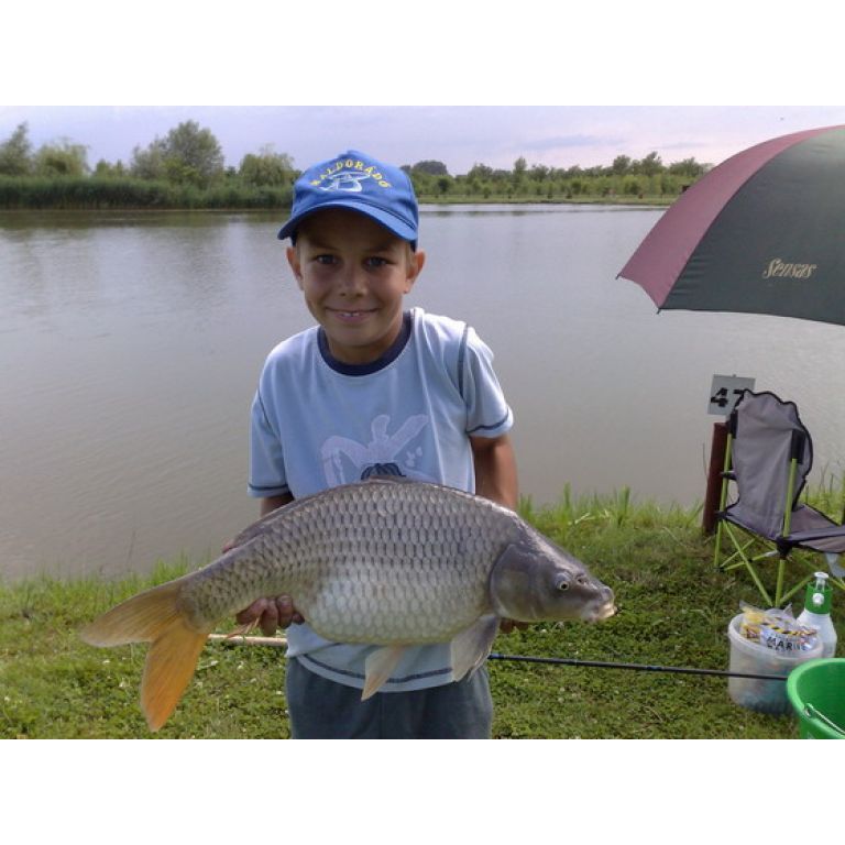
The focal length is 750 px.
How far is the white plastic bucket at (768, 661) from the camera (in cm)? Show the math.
Edge pixels: (774, 608), (774, 713)
Real span ≈ 29.7 cm
Apparent span = 713 - 608 = 105 px
Distance from the camera = focal length * real span / apparent span = 750 * 29.7 / 105 = 212.1 cm
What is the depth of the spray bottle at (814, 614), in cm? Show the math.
Edge pixels: (815, 572), (825, 657)
Real span ≈ 24.9 cm
Apparent span = sqrt((825 - 815)^2 + (657 - 572)^2) = 86 px
Distance from the camera = focal length * real span / apparent span = 750 * 24.9 / 86 = 217.2 cm
